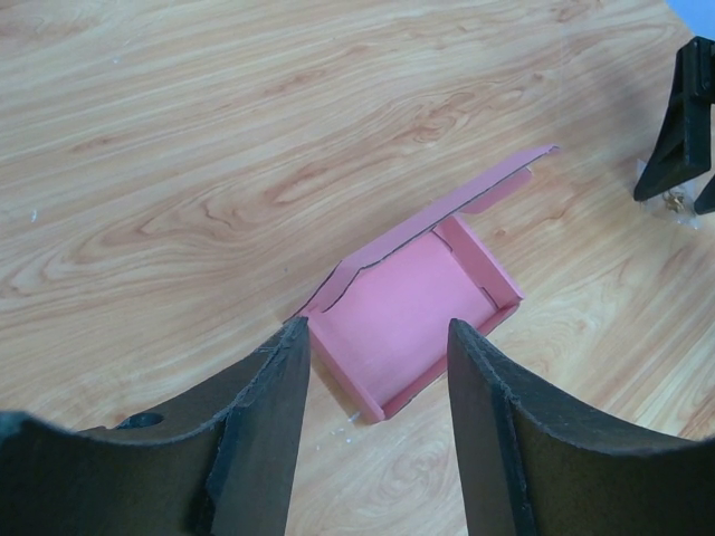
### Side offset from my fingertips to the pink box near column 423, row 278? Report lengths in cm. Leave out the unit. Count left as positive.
-3.0

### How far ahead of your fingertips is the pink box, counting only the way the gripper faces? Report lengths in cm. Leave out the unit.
12.6

